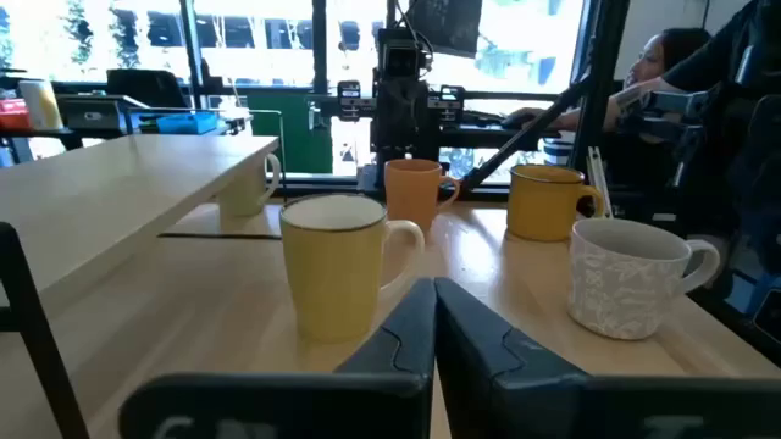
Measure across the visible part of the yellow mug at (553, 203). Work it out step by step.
Actual size ≈ 14.0 cm
Endpoints: (509, 203), (603, 203)
Size in the image = 603 - 509 = 94 px
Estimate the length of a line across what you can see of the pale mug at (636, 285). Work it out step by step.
Actual size ≈ 12.2 cm
Endpoints: (625, 339), (650, 226)
Size in the image = sqrt((650 - 625)^2 + (339 - 226)^2) = 116 px
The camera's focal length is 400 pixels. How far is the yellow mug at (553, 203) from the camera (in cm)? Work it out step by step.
Distance = focal length * actual size / size in the image = 400 * 14.0 / 94 = 59.6 cm
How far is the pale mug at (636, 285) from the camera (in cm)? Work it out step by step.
Distance = focal length * actual size / size in the image = 400 * 12.2 / 116 = 42.1 cm
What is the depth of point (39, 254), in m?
0.199
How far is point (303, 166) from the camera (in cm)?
315.6
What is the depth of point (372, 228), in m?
0.331
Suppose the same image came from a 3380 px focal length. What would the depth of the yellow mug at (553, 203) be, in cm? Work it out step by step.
Distance = focal length * actual size / size in the image = 3380 * 14.0 / 94 = 503.4 cm
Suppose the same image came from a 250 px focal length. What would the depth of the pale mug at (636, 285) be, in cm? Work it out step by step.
Distance = focal length * actual size / size in the image = 250 * 12.2 / 116 = 26.3 cm
